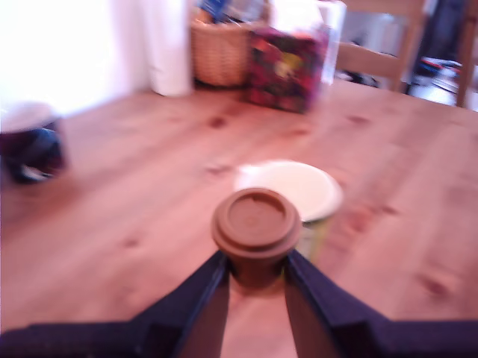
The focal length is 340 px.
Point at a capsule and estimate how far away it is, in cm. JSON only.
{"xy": [256, 224], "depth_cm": 11.2}
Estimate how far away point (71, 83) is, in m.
0.556
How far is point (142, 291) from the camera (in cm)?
29.5
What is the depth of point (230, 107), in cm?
59.4
